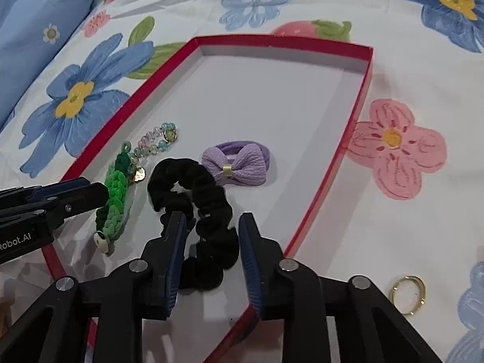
**Hey, the place where the shallow red-rimmed tray located at [293, 96] is: how would the purple scrunchie located at [240, 161] have to move to get there, in the camera's left/right, up/down and forward/back? I need it in cm. Count right and down and forward as positive.**
(+5.1, -5.4, +3.4)

**Relative position in the image: is the black scrunchie located at [218, 248] right or left of the shallow red-rimmed tray located at [293, 96]?**
left

**can you tell me if the black scrunchie located at [218, 248] is down or up from the shallow red-rimmed tray located at [293, 96] in the picture?**
down

**To get the black scrunchie located at [218, 248] over to the shallow red-rimmed tray located at [293, 96], would it have to move closer to the camera or farther from the camera?**
farther

